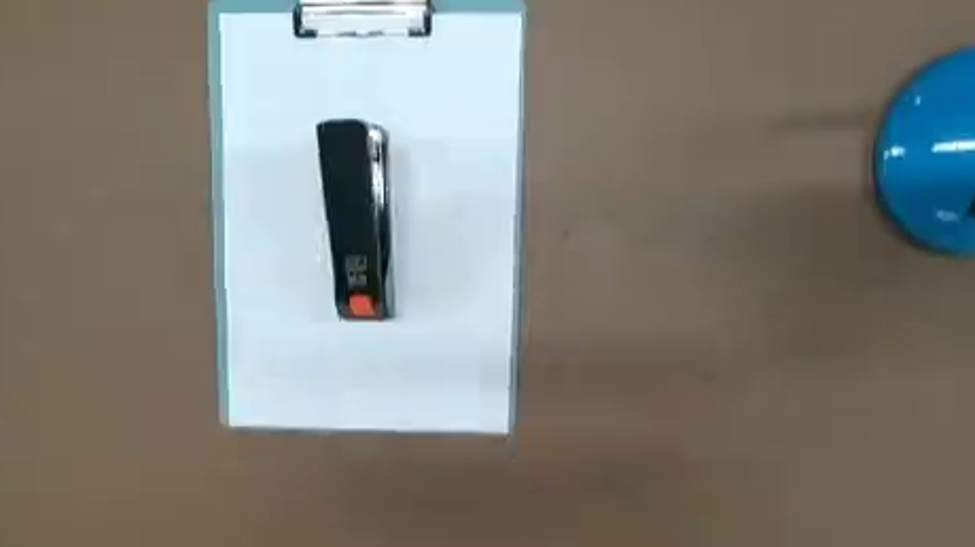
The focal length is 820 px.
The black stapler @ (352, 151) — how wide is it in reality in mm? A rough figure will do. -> about 40 millimeters
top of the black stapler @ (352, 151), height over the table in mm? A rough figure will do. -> about 76 millimeters
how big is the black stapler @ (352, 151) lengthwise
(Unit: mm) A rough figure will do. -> about 128 millimeters
